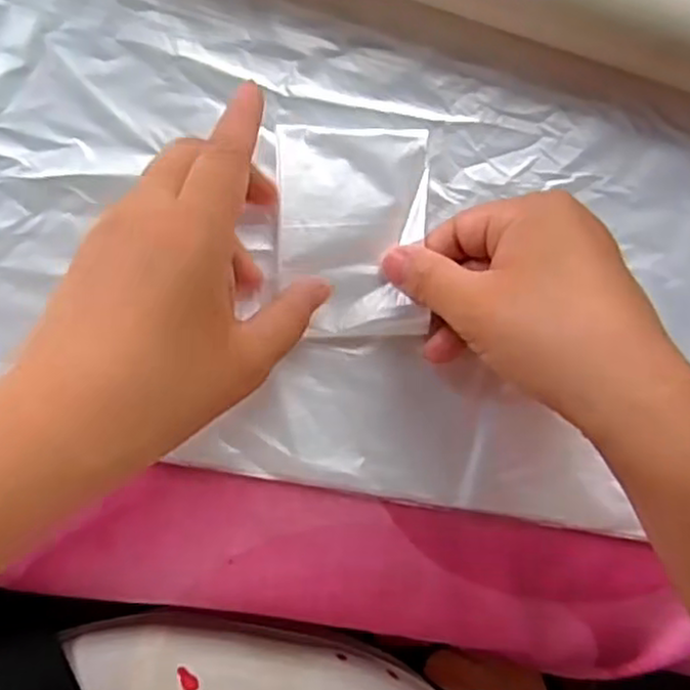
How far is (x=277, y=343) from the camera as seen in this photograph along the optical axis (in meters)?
0.263

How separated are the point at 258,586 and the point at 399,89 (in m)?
0.219

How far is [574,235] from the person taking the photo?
0.257 meters

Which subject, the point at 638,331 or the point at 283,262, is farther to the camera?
the point at 283,262

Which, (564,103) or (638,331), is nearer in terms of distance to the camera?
(638,331)

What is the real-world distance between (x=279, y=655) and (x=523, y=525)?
124 mm

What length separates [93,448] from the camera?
21.8 cm

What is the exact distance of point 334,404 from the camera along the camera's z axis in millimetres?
311

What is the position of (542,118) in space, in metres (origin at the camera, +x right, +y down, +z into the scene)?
(0.085, -0.098, 0.318)

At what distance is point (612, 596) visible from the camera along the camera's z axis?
0.329 meters

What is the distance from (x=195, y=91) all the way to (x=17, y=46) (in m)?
0.070

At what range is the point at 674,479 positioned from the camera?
23.4cm

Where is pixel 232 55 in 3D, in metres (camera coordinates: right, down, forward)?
(-0.046, -0.118, 0.300)

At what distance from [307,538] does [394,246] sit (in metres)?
0.130

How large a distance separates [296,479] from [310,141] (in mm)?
139

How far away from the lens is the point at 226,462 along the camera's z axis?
30.6 centimetres

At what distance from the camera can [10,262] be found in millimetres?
295

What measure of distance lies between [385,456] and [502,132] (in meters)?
0.147

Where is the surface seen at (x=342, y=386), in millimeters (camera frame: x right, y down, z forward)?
(-1, 18, 312)

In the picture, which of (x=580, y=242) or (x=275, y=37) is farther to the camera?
(x=275, y=37)

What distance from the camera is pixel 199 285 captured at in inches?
9.19
